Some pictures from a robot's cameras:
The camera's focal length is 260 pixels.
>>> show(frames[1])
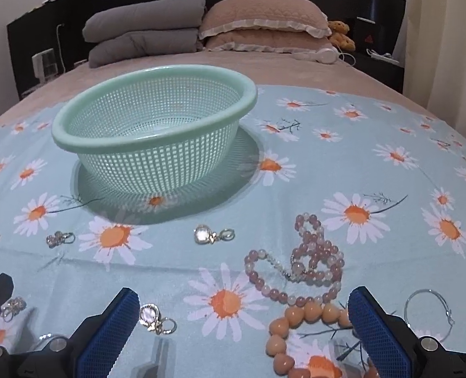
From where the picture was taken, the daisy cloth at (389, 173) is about 26 centimeters away.
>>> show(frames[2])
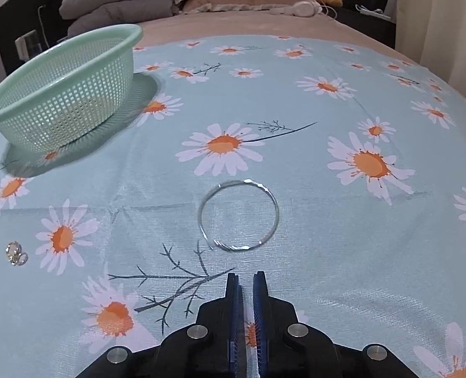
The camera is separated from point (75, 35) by 100 centimeters.
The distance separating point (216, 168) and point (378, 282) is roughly 12 centimeters.
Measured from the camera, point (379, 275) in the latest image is 11 centimeters away.
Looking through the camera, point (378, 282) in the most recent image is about 11 centimeters away.
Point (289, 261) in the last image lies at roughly 12 centimeters from the camera.
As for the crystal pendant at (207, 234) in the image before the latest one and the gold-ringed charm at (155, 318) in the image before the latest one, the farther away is the crystal pendant.
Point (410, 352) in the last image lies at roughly 8 centimeters from the camera.
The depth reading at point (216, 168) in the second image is 17 centimeters.
